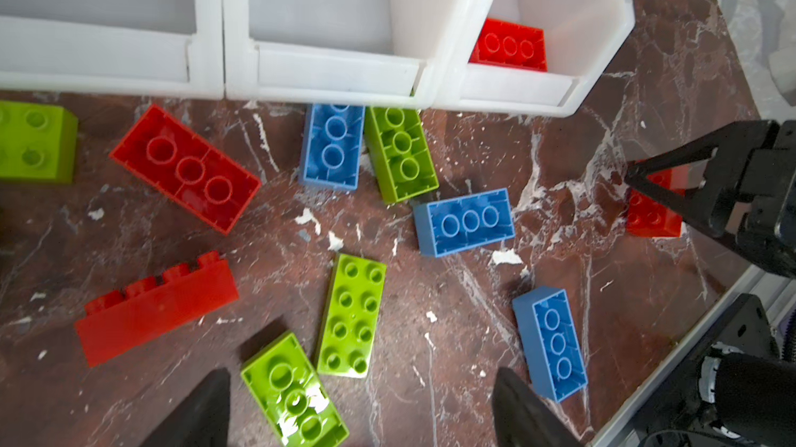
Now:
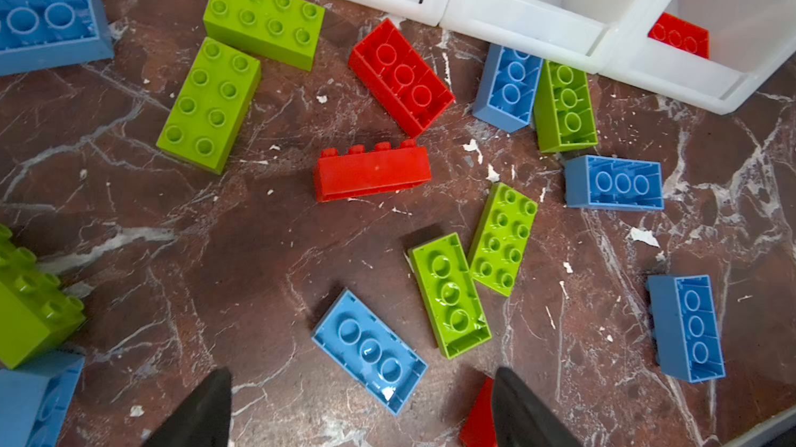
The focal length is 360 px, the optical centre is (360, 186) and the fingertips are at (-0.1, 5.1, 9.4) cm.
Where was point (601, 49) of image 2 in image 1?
[423, 87]
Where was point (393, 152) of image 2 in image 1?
[183, 281]
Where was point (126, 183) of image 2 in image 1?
out of view
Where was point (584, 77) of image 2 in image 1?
[416, 113]
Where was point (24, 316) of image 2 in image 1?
out of view
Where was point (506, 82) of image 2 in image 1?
[326, 144]
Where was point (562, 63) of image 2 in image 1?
[387, 106]
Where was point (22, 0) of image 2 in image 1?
out of view
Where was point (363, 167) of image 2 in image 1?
[141, 312]
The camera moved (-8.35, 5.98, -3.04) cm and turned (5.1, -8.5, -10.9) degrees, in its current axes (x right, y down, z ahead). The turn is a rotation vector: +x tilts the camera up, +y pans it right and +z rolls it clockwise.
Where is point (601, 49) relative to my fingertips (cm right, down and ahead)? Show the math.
Match in image 1: (423, 87)
Lens distortion: small
With the camera's turn undone = (423, 87) rotated by (-5.1, 8.5, 10.9) degrees = (493, 136)
Shift in x = 493 - 601 = -108 px
Pixels from centre = 493 - 360 = 133 px
Depth = (focal length * move right - pixels from centre * move ahead) / shift = (360 * (-8.35) - 133 * (-3.04)) / (-108) = (-3006 - (-404.32)) / (-108) = -2601.68 / (-108) = 24.1 cm
Right of the camera ~ 16.1 cm
Down from the camera ~ -8.6 cm
Offset = (right, down, depth) - fingertips = (16.1, -8.6, 24.1) - (-0.1, 5.1, 9.4) = (16.2, -13.7, 14.7) cm
If I closed now, would that point be between the fingertips? no
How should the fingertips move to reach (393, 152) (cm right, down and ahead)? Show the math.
Match in image 1: (183, 281)
Lens distortion: small
With the camera's turn undone = (183, 281) rotated by (-5.1, 8.5, 10.9) degrees = (225, 280)
Shift in x = 225 - 393 = -168 px
Pixels from centre = 225 - 360 = -135 px
Depth = (focal length * move right - pixels from centre * move ahead) / shift = (360 * (-8.35) - (-135) * (-3.04)) / (-168) = (-3006 - 410.4) / (-168) = -3416.4 / (-168) = 20.3 cm
Right of the camera = (x - centre x) * depth / focal length = (393 - 360) * 20.3 / 360 = 1.9 cm
Down from the camera = (y - centre y) * depth / focal length = (152 - 186) * 20.3 / 360 = -1.9 cm
Offset = (right, down, depth) - fingertips = (1.9, -1.9, 20.3) - (-0.1, 5.1, 9.4) = (2.0, -7.0, 10.9) cm
If I closed now, would that point be between the fingertips? no
